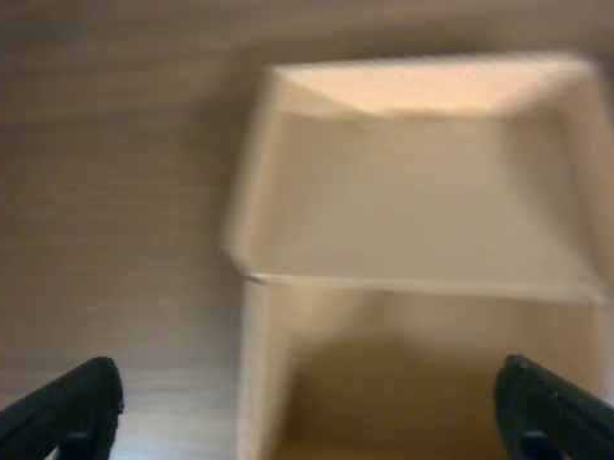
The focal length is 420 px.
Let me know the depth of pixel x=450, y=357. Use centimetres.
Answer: 31.3 cm.
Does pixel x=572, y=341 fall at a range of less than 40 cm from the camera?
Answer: Yes.
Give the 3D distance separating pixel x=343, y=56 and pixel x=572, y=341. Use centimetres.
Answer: 28.2 cm.
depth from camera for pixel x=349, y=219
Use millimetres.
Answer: 270 mm.
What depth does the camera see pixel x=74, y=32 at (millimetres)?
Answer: 409 mm.
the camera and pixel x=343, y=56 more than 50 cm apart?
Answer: No.
